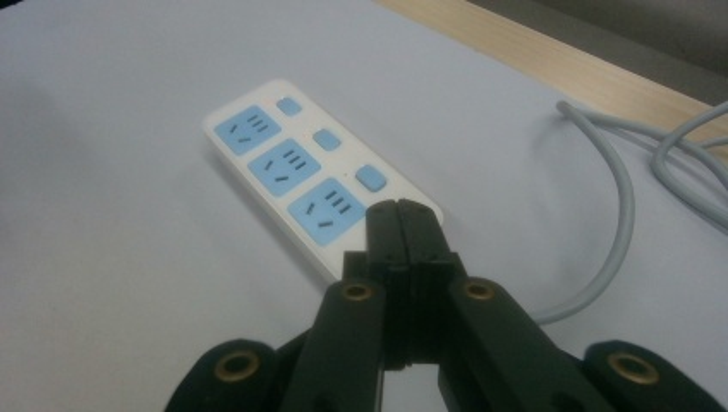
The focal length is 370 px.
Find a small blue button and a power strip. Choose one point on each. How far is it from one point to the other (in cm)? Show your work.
Small blue button: pixel (370, 175), depth ~ 22.1 cm
Power strip: pixel (306, 167), depth ~ 22.7 cm
Offset in the image plane ~ 3.9 cm
Depth offset = 22.7 - 22.1 = 0.6 cm
Straight-line distance = sqrt(offset in the image plane**2 + depth offset**2) = sqrt(3.9**2 + 0.6**2) = 3.9 cm
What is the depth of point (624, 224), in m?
0.20
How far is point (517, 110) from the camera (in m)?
0.29
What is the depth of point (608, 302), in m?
0.21
